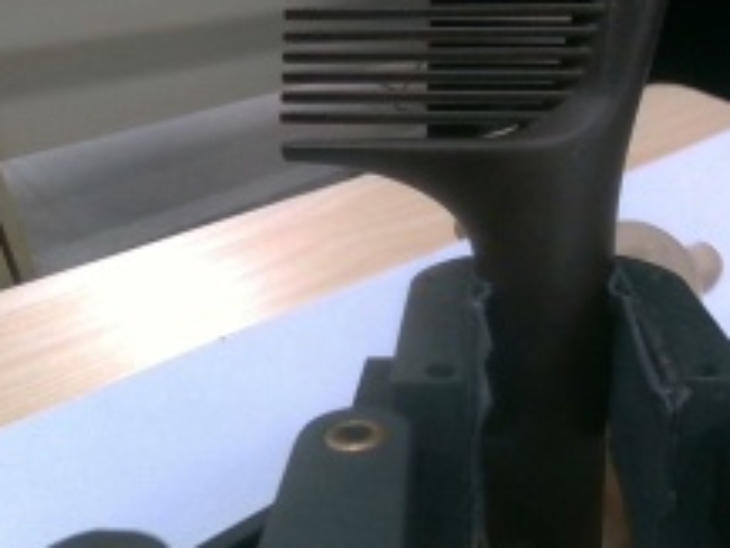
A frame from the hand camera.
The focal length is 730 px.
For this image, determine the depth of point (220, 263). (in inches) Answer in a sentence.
In camera coordinates, point (220, 263) has a depth of 12.7in.
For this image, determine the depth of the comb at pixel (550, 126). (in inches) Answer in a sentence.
In camera coordinates, the comb at pixel (550, 126) has a depth of 3.2in.
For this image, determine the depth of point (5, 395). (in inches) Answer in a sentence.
In camera coordinates, point (5, 395) has a depth of 10.3in.
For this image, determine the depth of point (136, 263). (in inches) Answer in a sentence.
In camera coordinates, point (136, 263) has a depth of 12.8in.
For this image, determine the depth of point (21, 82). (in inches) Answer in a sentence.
In camera coordinates, point (21, 82) has a depth of 47.9in.
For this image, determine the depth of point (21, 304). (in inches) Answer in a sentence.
In camera coordinates, point (21, 304) has a depth of 12.0in.
